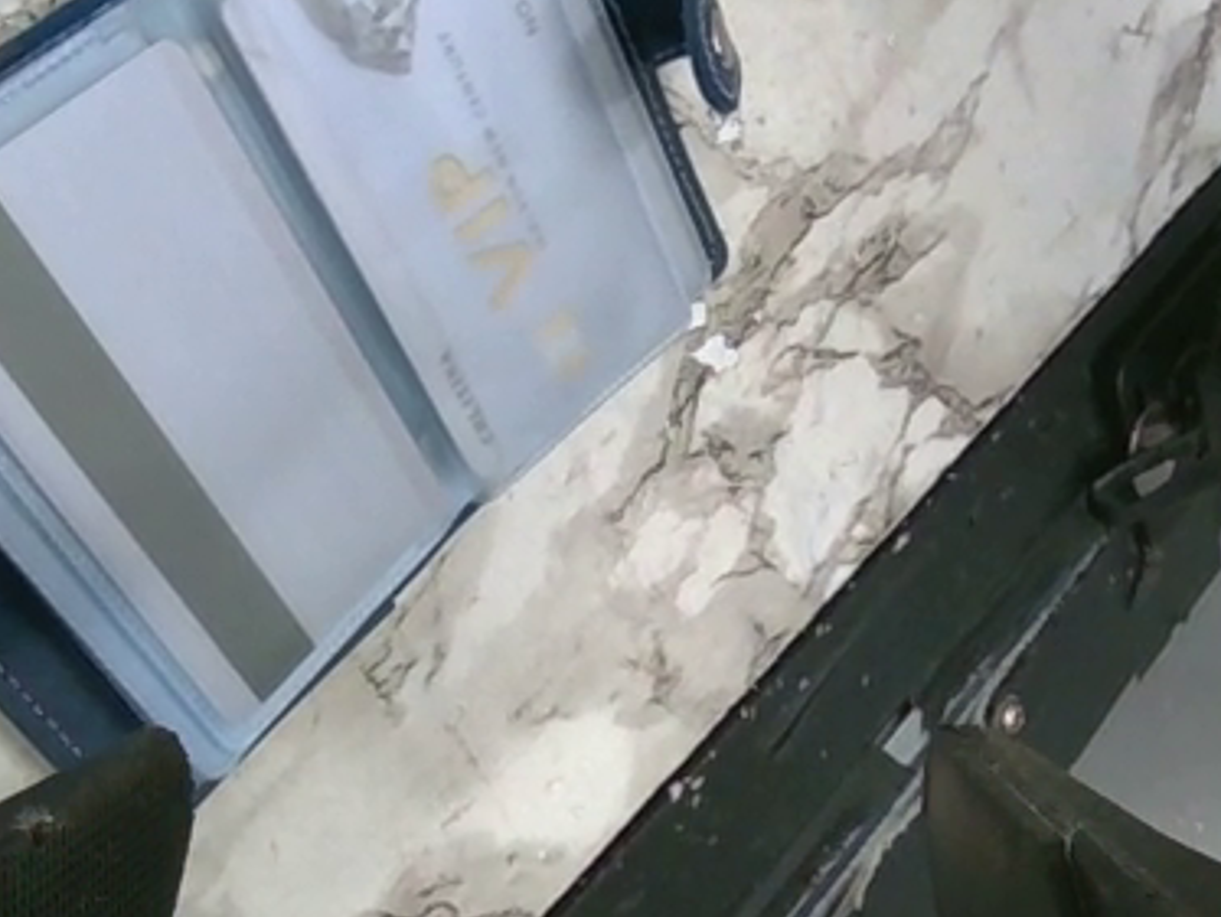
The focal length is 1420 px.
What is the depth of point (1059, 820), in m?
0.11
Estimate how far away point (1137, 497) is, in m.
0.42
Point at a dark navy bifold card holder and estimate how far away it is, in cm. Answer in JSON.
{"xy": [354, 73], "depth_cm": 21.2}
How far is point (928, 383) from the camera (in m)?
0.35
